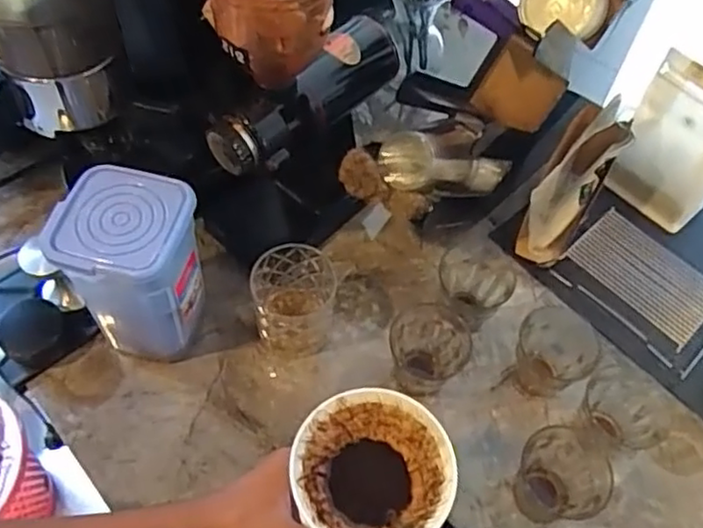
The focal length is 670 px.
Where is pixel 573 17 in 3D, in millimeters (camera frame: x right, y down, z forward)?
(239, -266, 709)

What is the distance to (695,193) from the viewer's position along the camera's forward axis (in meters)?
0.788

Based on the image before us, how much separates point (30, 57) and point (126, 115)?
0.116m

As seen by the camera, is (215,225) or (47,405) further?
(215,225)

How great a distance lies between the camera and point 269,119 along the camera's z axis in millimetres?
626

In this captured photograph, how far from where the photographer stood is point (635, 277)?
73.8 centimetres

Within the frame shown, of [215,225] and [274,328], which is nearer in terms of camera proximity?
[274,328]

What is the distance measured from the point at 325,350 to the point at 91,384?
239 mm

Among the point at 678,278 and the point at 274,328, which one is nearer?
the point at 274,328

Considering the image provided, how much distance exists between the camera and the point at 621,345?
734 mm

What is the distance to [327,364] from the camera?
28.18 inches

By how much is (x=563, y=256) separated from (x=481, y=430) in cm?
21.6

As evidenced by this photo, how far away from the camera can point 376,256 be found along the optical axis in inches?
30.64

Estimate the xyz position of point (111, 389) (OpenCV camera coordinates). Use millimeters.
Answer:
(-241, 126, 677)

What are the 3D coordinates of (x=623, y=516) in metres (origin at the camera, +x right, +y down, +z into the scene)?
(0.258, 0.238, 0.643)

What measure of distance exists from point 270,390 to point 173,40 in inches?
15.30

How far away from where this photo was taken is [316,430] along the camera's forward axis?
0.489 m

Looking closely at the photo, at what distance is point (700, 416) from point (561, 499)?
18.6cm

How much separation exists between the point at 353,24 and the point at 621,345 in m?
0.450

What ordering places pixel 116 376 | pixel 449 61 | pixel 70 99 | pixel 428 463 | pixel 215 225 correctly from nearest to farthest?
pixel 428 463 → pixel 70 99 → pixel 116 376 → pixel 215 225 → pixel 449 61

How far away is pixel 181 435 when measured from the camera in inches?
25.82

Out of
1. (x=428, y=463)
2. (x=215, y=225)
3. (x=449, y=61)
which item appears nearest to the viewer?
(x=428, y=463)

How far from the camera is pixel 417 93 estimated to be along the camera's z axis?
0.670 metres
